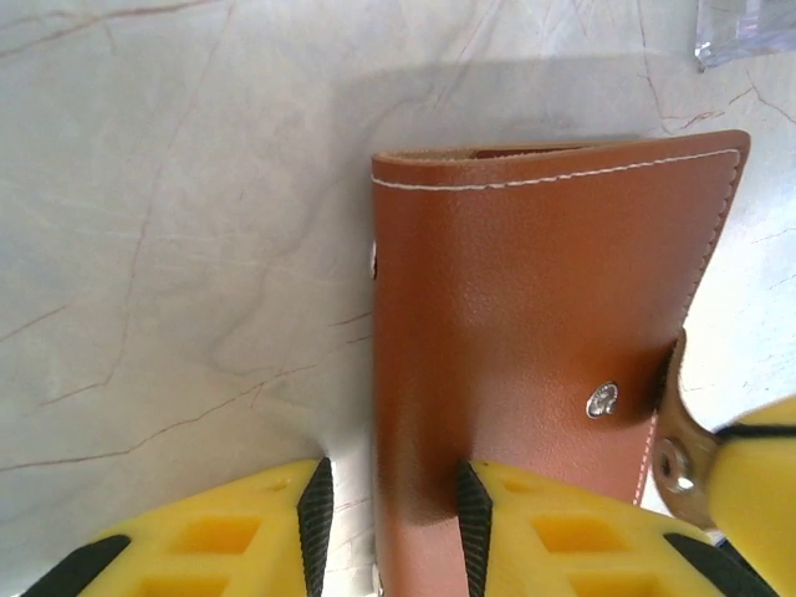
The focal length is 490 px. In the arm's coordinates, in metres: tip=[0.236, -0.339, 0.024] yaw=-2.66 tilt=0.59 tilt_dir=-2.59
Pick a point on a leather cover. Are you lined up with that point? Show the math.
Leather cover: pixel (542, 266)
Where the gripper would land: (395, 484)
Offset right in the image ≈ 0.024 m
Offset up in the image ≈ 0.042 m
Image right, in the arm's axes = (cos(yaw), sin(yaw)) = (cos(-2.66), sin(-2.66)) = (-0.886, -0.463)
Image up, in the arm's axes = (-sin(yaw), cos(yaw)) = (0.463, -0.886)
Move = offset right × image right + offset up × image up = 0.024 × (-0.886, -0.463) + 0.042 × (0.463, -0.886) = (-0.002, -0.048) m
Goal = tip + move = (0.236, -0.339) + (-0.002, -0.048) = (0.234, -0.387) m
Length of the move = √((-0.002)² + (-0.048)²) = 0.048 m
Lined up (within 0.02 m)? 0.048 ≥ 0.02, so no
